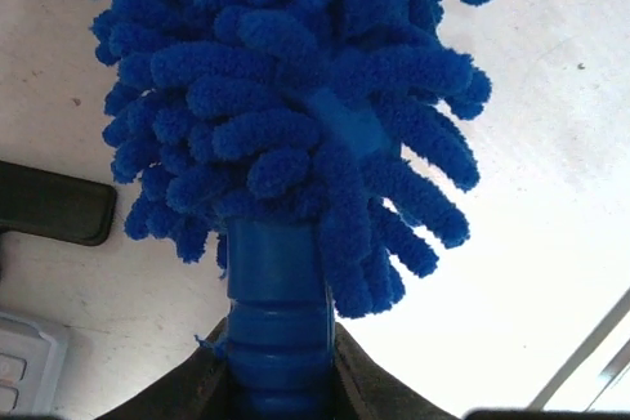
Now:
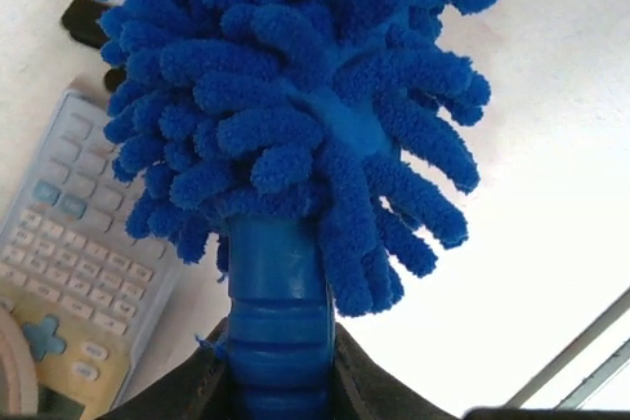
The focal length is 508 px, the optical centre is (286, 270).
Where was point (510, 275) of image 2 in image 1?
[431, 384]
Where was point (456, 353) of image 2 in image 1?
out of view
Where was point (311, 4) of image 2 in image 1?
moved
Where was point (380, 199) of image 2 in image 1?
moved
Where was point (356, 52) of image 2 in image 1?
moved
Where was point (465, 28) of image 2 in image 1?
hidden
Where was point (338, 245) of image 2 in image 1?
moved
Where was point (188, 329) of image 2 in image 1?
out of view
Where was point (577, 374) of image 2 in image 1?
out of view
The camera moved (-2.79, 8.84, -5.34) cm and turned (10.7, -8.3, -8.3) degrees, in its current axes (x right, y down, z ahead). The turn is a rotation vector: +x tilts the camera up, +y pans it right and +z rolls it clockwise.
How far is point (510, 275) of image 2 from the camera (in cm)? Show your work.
In image 1: (431, 384)
Lens distortion: small
Corrected for the turn = (431, 384) rotated by (-10.7, 8.3, 8.3) degrees = (500, 527)
Parallax in y = 527 - 275 = 252 px
Pixels from centre = 527 - 270 = 257 px
Depth = (focal length * move down - pixels from centre * move ahead) / parallax = (508 * 8.84 - 257 * (-5.34)) / 252 = (4490.72 - (-1372.38)) / 252 = 5863.1 / 252 = 23.3 cm
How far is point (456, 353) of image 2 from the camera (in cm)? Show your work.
In image 1: out of view, so can't triangulate
Depth ~ 23.3 cm
